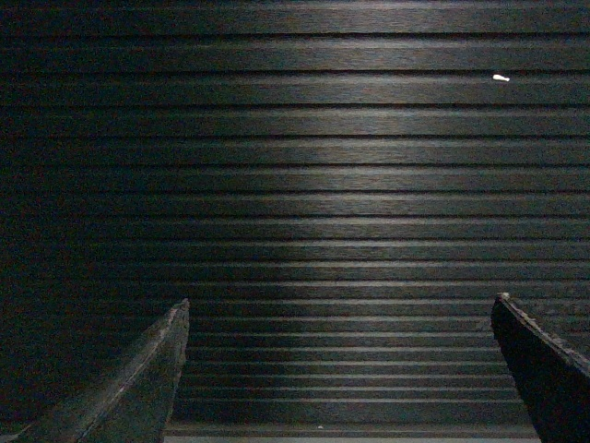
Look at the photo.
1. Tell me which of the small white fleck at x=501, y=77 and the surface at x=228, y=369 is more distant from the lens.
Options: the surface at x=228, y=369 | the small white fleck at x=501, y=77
the surface at x=228, y=369
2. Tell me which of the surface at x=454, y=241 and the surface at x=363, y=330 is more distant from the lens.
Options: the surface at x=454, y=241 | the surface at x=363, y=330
the surface at x=363, y=330
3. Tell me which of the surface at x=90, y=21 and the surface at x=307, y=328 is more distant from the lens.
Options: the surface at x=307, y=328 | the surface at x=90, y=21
the surface at x=307, y=328
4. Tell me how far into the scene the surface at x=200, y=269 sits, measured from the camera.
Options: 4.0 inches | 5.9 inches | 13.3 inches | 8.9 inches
13.3 inches
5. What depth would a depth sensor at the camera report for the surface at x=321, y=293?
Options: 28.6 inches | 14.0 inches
14.0 inches
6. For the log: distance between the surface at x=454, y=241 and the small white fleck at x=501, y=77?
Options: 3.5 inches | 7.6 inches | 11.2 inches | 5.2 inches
5.2 inches
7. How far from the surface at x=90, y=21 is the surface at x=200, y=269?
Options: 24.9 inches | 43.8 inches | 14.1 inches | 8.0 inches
8.0 inches
